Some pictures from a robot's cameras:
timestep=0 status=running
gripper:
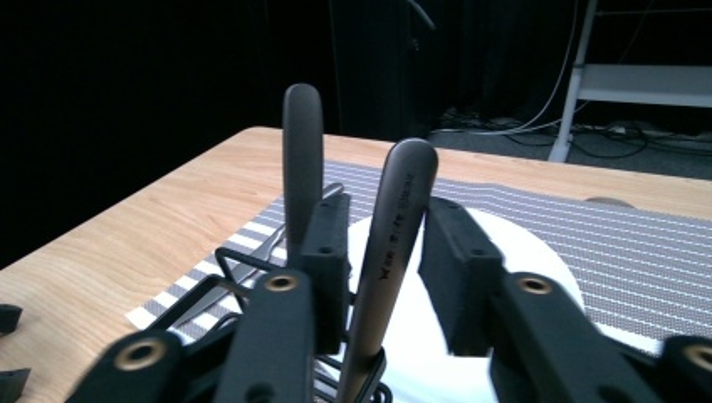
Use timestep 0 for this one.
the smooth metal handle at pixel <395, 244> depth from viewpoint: 9.6 centimeters
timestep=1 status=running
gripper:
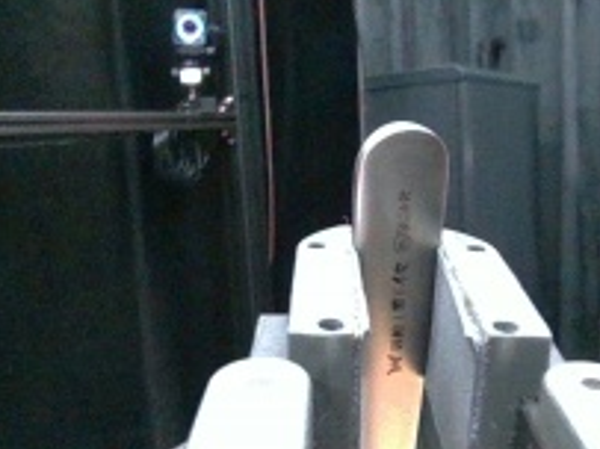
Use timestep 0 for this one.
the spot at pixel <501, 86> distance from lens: 189.0 centimeters
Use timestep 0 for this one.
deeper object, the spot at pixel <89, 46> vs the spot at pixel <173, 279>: the spot at pixel <89, 46>
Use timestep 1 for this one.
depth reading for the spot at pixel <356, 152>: 157.3 centimeters
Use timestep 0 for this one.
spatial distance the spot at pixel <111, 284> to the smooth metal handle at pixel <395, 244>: 36.2 centimeters
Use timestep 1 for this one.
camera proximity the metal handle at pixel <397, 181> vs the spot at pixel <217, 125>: the metal handle at pixel <397, 181>
